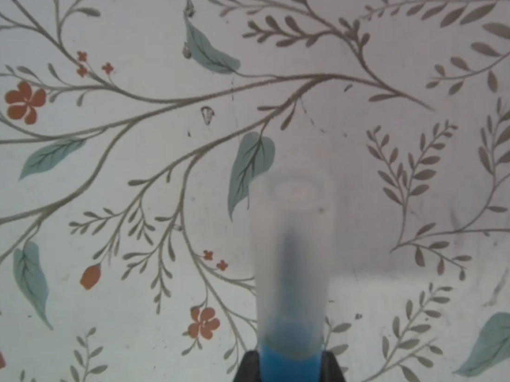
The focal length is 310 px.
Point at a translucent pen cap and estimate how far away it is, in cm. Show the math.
Position in the image: (291, 194)
Opposite edges: (254, 262), (330, 262)
Apparent size = 330 - 254 = 76 px
Actual size ≈ 3.0 cm
Distance from the camera = focal length * actual size / apparent size = 310 * 3.0 / 76 = 12.2 cm
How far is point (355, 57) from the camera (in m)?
0.12
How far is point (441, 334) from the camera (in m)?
0.12
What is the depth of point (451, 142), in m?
0.12
